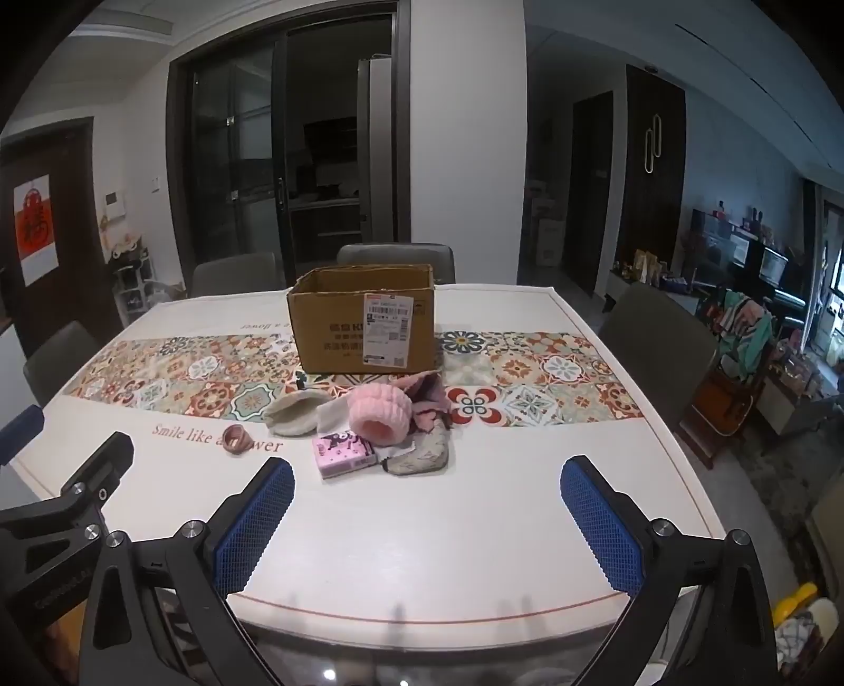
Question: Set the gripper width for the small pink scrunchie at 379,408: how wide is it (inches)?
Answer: 2.9 inches

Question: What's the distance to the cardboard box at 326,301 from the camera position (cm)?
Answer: 46.9 centimetres

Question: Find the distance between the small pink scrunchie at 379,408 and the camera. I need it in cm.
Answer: 35.8 centimetres

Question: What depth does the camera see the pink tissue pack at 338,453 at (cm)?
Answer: 36.4 centimetres

